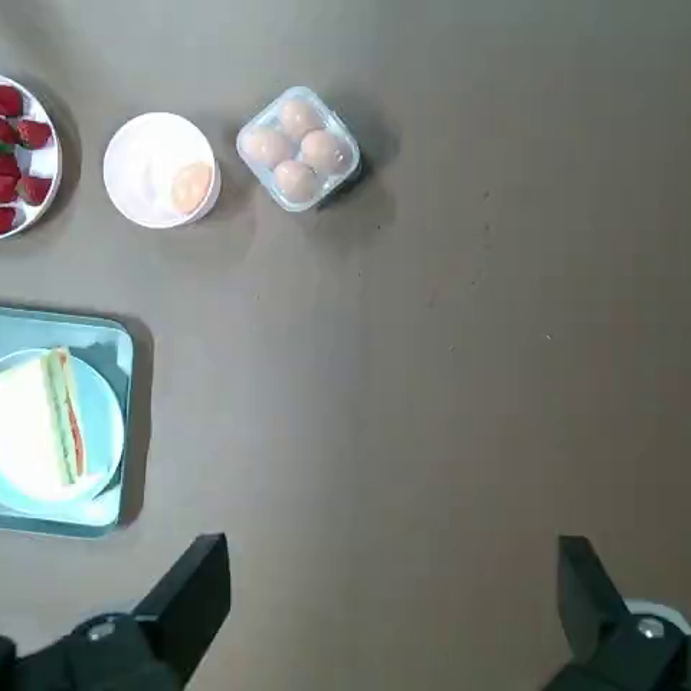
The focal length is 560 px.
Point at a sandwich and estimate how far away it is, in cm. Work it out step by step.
Pixel: (25, 411)
Opposite edges: (10, 370), (62, 487)
Size in pixels = sqrt((62 - 10)^2 + (487 - 370)^2) = 128 px
Actual size ≈ 13.3 cm
Depth = focal length * actual size / size in pixels = 560 * 13.3 / 128 = 58.2 cm
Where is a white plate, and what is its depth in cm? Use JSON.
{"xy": [43, 164], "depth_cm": 61.5}
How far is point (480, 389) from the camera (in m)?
0.613
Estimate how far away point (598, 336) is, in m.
0.605
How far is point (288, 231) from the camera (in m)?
0.614
